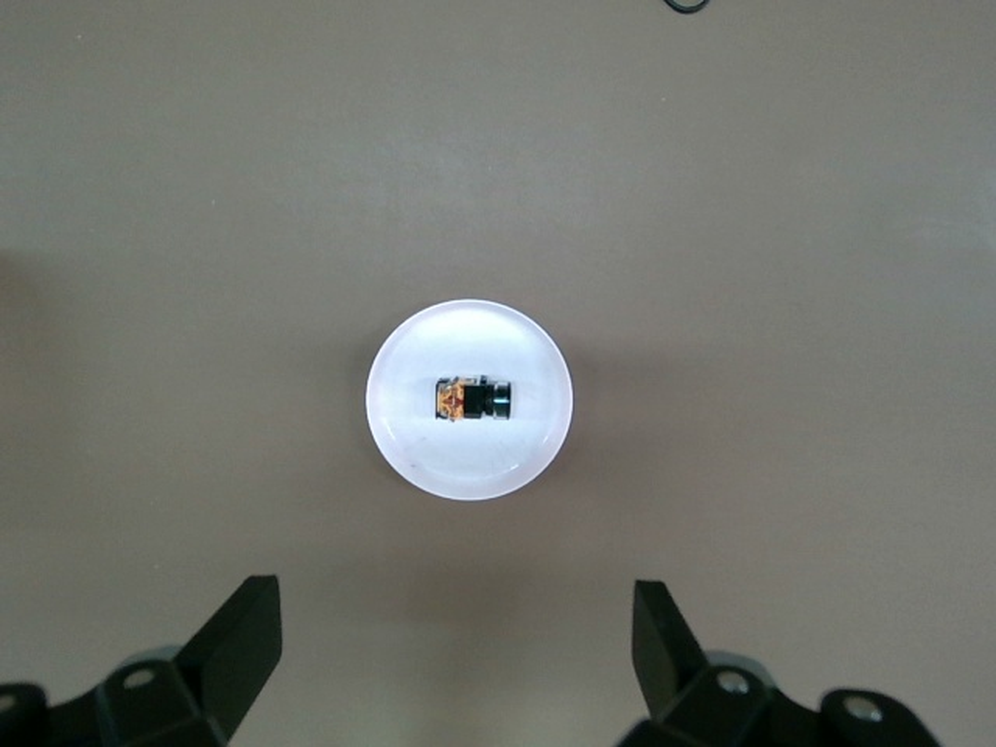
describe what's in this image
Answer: A small black and orange component sits on a round white dish on a plain grey-beige surface, with two black gripper fingers at the bottom of the frame.
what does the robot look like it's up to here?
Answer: probably picking up or placing a small part
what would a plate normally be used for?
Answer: holding or serving food
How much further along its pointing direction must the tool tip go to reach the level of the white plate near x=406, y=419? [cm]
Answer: About 38.9 centimetres
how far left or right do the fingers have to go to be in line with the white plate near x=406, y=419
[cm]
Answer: Left: 7.2 centimetres
